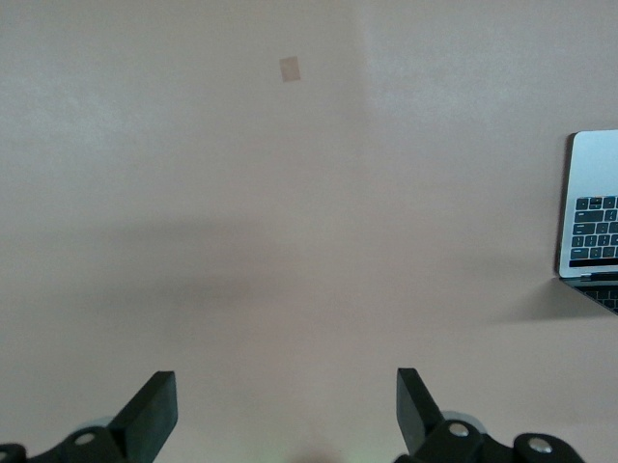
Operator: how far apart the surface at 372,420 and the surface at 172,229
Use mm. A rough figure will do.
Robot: 441 mm.
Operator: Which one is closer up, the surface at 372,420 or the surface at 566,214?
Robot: The surface at 566,214.
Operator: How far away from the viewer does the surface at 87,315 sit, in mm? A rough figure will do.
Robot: 569 mm.
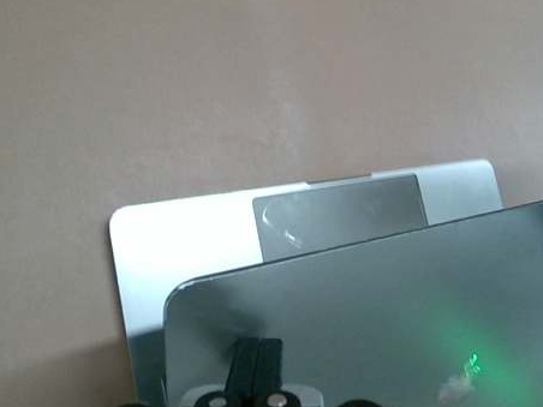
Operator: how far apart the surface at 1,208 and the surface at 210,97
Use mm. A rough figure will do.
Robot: 132 mm.
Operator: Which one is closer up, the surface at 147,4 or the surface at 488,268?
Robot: The surface at 488,268.
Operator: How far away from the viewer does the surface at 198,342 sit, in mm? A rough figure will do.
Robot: 158 mm.
